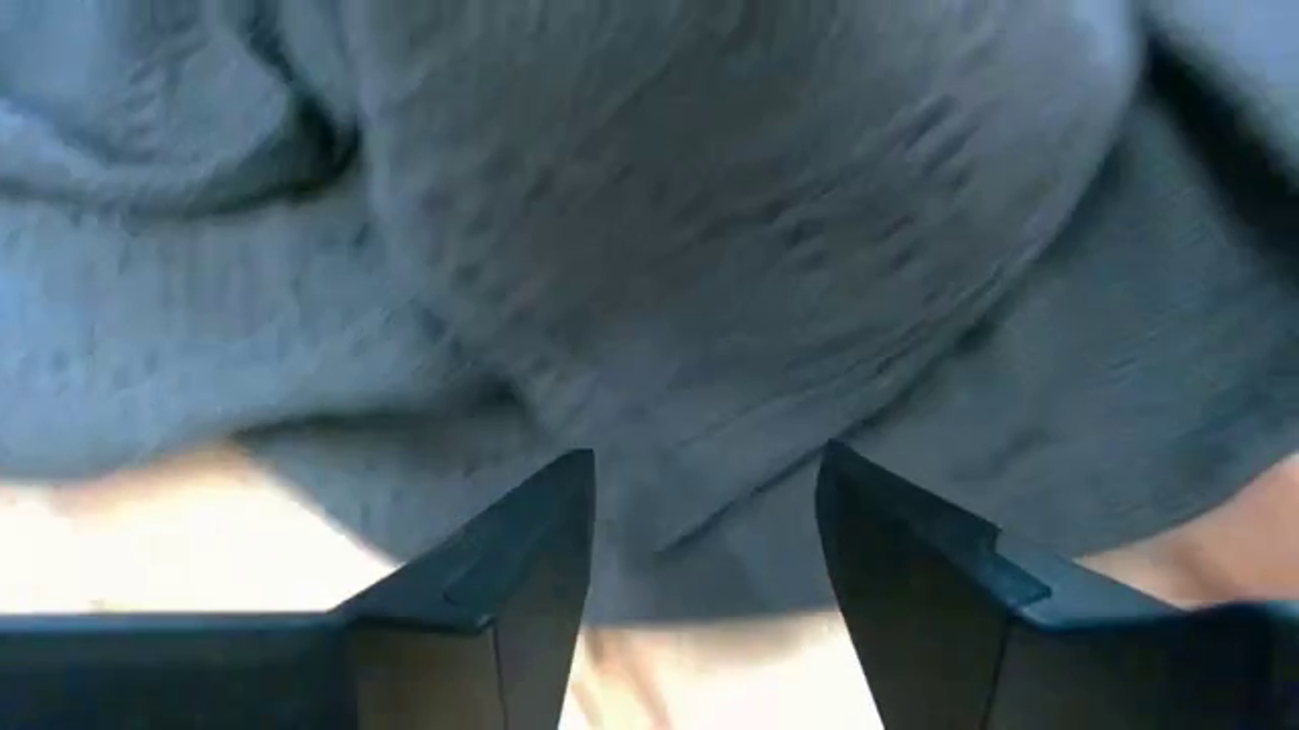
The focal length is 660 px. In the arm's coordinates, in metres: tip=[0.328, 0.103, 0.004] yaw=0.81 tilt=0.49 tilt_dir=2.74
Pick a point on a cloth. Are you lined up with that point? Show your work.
Cloth: at (358, 297)
Going straight down, the gripper lands at: (720, 472)
Error right in the picture ≈ -0.076 m
Error up in the picture ≈ 0.036 m
Picture right, in the arm's axes = (cos(yaw), sin(yaw)) = (cos(0.81), sin(0.81)) = (0.689, 0.724)
Picture up, in the arm's axes = (-sin(yaw), cos(yaw)) = (-0.724, 0.689)
Move = error right · picture right + error up · picture up = -0.076 · (0.689, 0.724) + 0.036 · (-0.724, 0.689) = (-0.078, -0.030) m
Target = tip + move = (0.328, 0.103) + (-0.078, -0.030) = (0.250, 0.073) m
Distance to move = √((-0.078)² + (-0.030)²) = 0.084 m
Lined up (within 0.02 m)? 0.084 ≥ 0.02, so no
